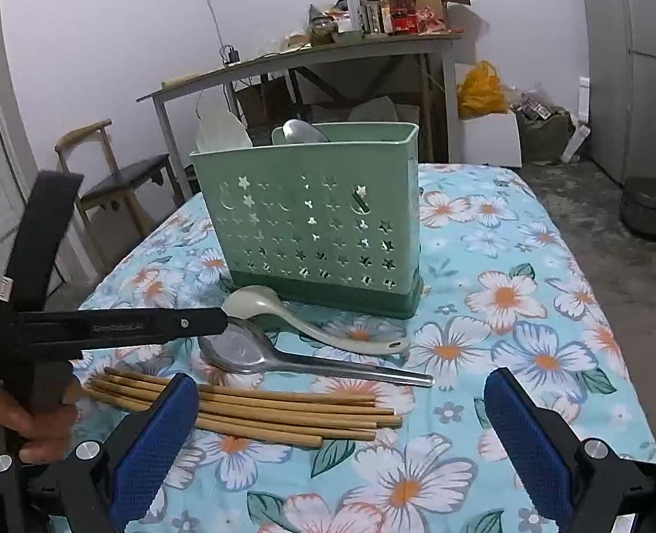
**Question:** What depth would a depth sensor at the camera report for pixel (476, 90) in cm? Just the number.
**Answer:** 159.4

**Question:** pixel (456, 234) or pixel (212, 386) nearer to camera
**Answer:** pixel (212, 386)

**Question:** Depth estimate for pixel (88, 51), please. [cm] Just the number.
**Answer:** 127.5

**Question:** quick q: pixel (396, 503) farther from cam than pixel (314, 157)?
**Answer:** no

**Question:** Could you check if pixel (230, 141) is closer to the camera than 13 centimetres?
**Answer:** no

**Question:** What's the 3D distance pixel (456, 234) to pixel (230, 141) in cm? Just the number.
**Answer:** 23.0

